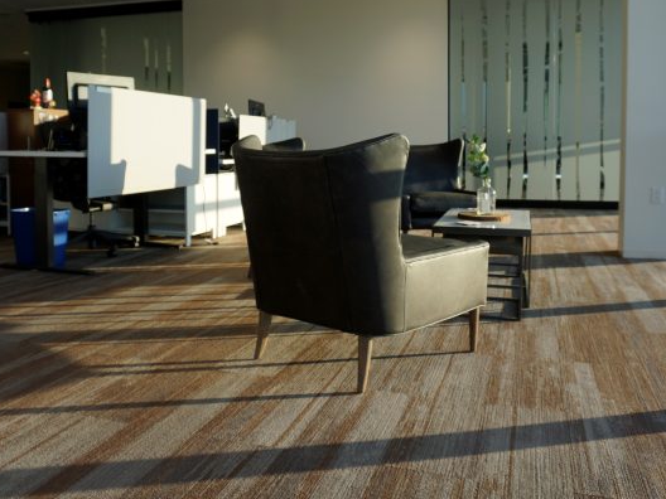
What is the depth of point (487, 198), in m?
3.842
